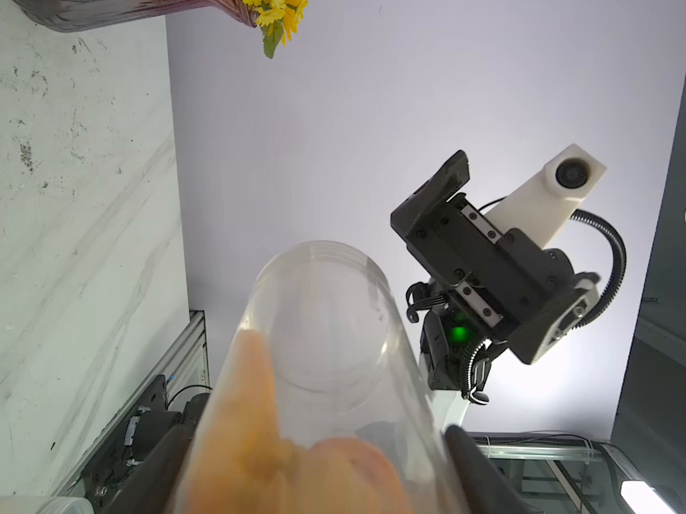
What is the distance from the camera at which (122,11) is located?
33.4 centimetres

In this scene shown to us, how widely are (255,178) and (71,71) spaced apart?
1.261ft

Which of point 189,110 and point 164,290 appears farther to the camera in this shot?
point 189,110

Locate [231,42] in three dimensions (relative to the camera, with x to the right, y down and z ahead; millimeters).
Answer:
(-213, -384, 679)

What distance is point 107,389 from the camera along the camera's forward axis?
0.479 meters

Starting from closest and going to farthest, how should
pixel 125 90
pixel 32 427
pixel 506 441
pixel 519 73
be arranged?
1. pixel 32 427
2. pixel 125 90
3. pixel 519 73
4. pixel 506 441

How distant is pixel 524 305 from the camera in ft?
0.937

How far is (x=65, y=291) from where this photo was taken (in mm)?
393

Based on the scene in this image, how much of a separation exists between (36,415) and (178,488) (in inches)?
16.08

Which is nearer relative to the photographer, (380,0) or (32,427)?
(32,427)

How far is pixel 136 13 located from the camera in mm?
338

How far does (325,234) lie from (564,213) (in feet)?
1.746

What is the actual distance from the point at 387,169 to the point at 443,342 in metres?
0.440

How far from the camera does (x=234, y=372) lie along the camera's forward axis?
0.276 ft

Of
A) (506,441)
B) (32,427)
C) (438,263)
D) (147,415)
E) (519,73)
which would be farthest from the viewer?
(506,441)

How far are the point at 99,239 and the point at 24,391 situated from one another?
178 mm

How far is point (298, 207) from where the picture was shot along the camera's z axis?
0.768m

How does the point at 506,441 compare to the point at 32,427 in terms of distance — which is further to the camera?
the point at 506,441

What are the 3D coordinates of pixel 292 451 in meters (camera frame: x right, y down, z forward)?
(-0.009, 0.031, 0.065)

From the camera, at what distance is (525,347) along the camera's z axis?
0.268 meters

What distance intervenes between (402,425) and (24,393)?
1.393ft

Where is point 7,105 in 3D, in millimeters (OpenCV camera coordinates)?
(-301, -127, 308)

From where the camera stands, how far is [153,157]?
1.921 ft
